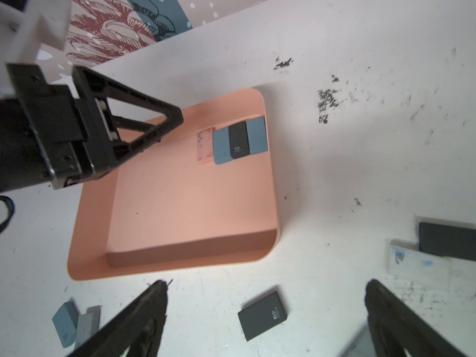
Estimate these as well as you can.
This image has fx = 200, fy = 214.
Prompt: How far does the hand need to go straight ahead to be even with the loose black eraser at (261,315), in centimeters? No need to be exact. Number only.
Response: 6

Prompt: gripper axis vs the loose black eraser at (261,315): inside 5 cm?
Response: no

